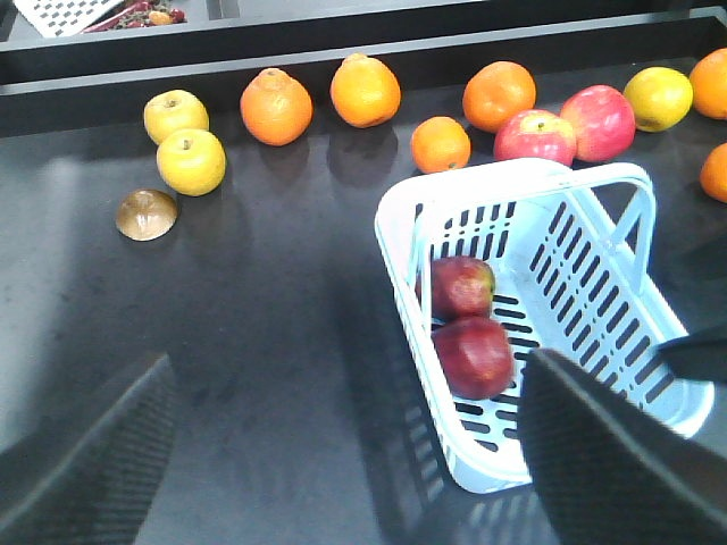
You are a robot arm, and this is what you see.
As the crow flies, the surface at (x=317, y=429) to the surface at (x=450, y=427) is 177 mm.
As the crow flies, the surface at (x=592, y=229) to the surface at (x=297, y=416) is 319 mm.
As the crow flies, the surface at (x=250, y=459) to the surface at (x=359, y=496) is 104 mm.
